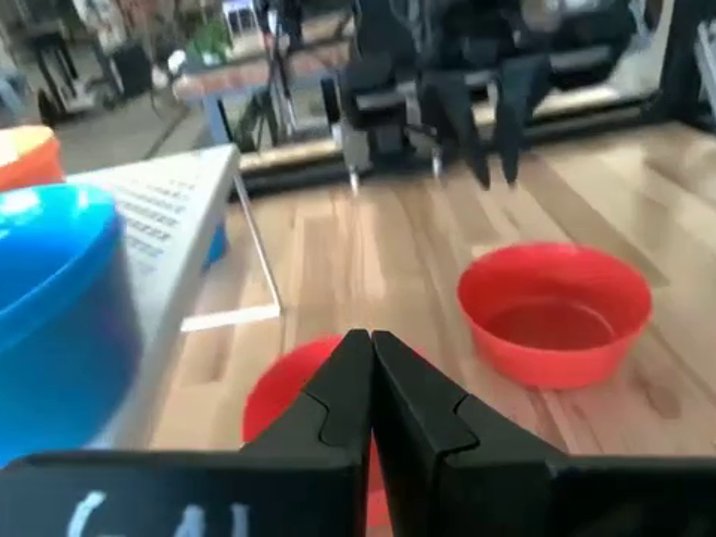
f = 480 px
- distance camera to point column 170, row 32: 453 cm.
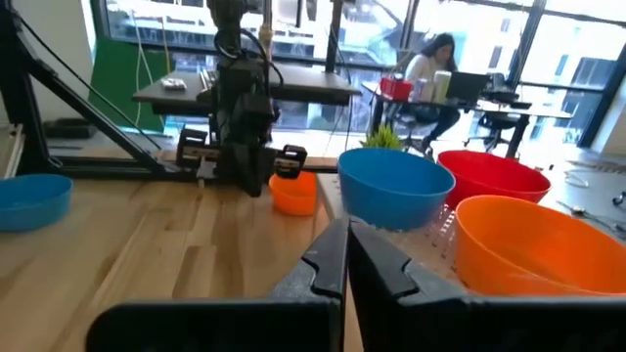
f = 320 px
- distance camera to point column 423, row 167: 35 cm.
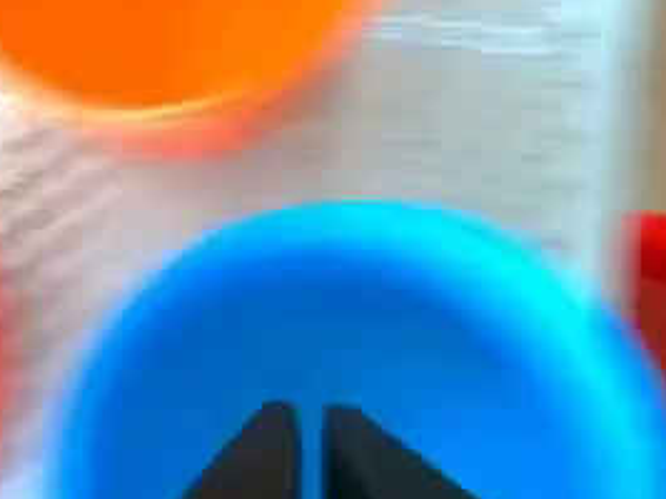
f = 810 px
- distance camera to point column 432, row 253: 16 cm.
